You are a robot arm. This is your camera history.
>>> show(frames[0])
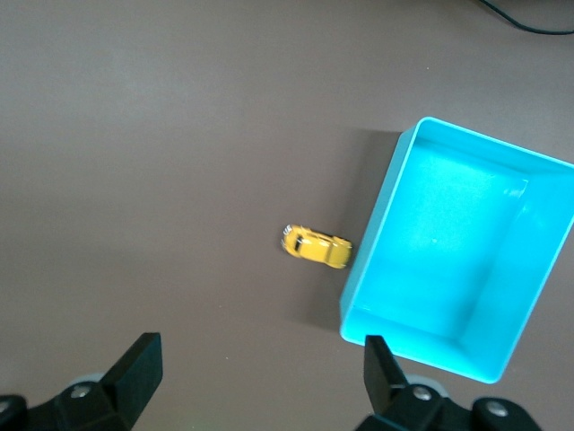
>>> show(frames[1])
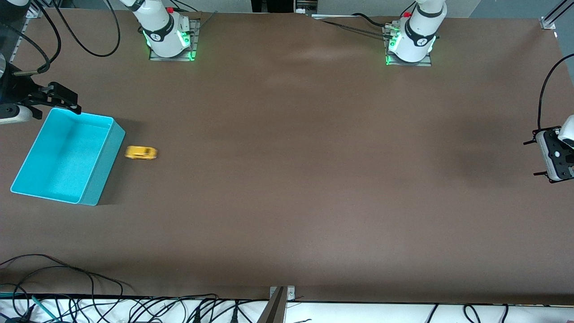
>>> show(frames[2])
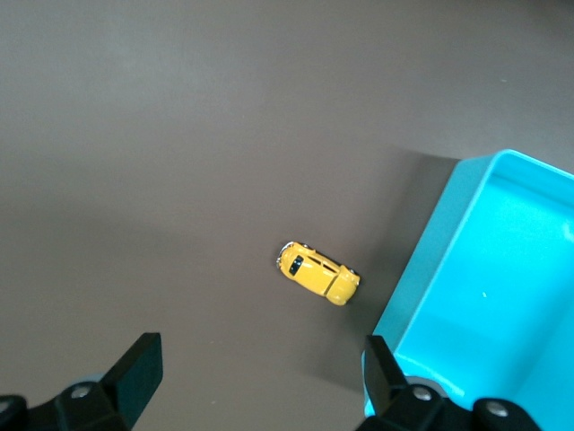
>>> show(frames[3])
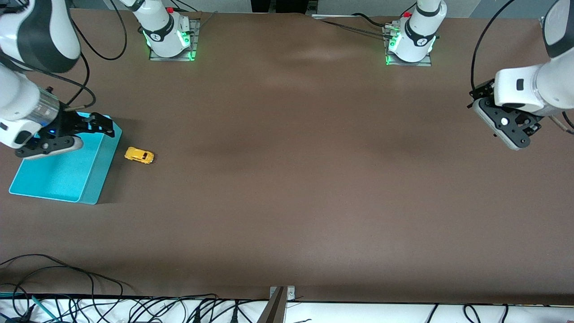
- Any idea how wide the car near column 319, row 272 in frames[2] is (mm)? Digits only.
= 46
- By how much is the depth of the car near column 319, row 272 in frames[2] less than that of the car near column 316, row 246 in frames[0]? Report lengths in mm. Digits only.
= 119
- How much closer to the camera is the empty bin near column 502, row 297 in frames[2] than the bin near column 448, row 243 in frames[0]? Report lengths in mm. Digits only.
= 113
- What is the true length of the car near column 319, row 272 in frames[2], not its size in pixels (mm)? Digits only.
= 106
